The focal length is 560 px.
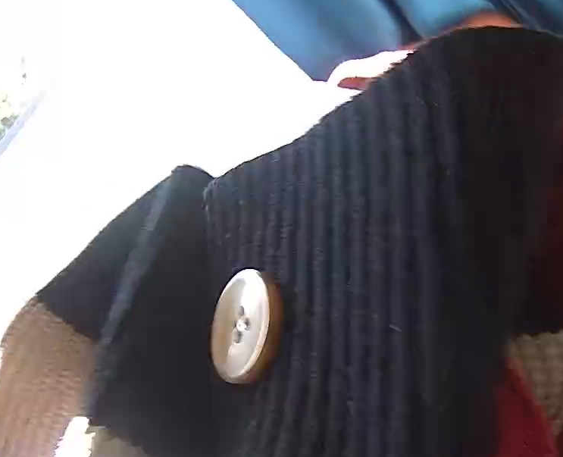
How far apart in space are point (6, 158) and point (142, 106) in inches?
18.64

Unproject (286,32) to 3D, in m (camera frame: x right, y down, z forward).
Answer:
(0.001, -0.191, 0.537)

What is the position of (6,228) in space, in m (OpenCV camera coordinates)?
(-0.901, -0.027, 1.729)

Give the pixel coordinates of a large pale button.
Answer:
(245, 327)

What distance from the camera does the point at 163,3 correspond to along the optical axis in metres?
1.766

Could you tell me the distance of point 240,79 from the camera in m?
1.891

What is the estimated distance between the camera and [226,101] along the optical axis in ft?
6.210

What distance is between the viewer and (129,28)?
1754 millimetres

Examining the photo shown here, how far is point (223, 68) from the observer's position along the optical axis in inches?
73.71

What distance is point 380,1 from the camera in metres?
0.470

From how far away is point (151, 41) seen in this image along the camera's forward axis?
1.782m

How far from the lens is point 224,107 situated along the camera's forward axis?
1890 millimetres
